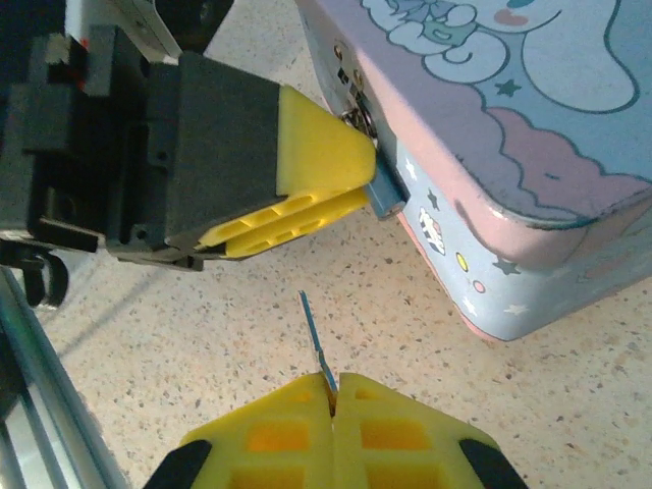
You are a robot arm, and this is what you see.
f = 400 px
**Can you tell me which is farther away, the padlock at (386, 194) or the tin at (509, 153)?**
The padlock.

**Relative to the camera, is pixel (232, 207) nearer than pixel (361, 299)? (yes/no)**
Yes.

**Pick the nearer of pixel (427, 369) and pixel (270, 282).**
Pixel (427, 369).

**how far between pixel (232, 207) and the padlock at (386, 194)
Use inches.**
2.1 inches.

**Is it pixel (71, 108) or pixel (489, 345) that's closer to the camera?**
Pixel (71, 108).

**Would you say pixel (128, 16) sits under 8 inches away from the camera? (yes/no)**
Yes.

**Next, the distance between pixel (361, 299) and the tin at (509, 153). Use inches.**
5.1 inches.

